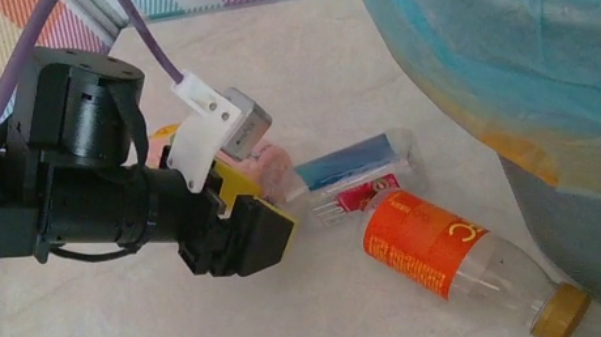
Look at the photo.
Tell me how wide the orange-label bottle at (422, 240) is. In centimeters, please. Answer: 7.3 centimetres.
What depth would a depth sensor at the camera report for the orange-label bottle at (422, 240) in centimeters? Answer: 36.3 centimetres.
